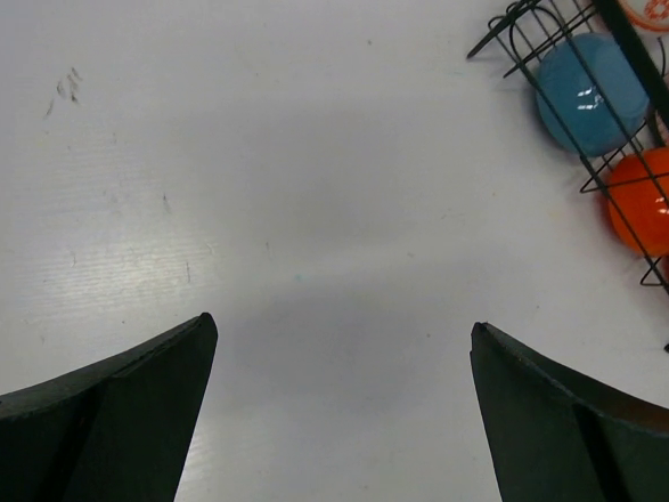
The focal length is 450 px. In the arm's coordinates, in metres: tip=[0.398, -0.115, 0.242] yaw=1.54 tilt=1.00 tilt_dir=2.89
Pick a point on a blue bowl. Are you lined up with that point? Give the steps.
Blue bowl: pixel (574, 96)
Spot straight below the gripper: (268, 318)
Error right in the picture ≈ 0.253 m
Error up in the picture ≈ 0.197 m
Picture right, in the arm's axes = (cos(yaw), sin(yaw)) = (cos(1.54), sin(1.54)) = (0.031, 1.000)
Picture up, in the arm's axes = (-sin(yaw), cos(yaw)) = (-1.000, 0.031)
Move = error right × picture right + error up × picture up = 0.253 × (0.031, 1.000) + 0.197 × (-1.000, 0.031) = (-0.189, 0.259) m
Target = tip + move = (0.398, -0.115) + (-0.189, 0.259) = (0.209, 0.144) m
Distance to move = √((-0.189)² + 0.259²) = 0.321 m
Lined up (within 0.02 m)? 0.321 ≥ 0.02, so no
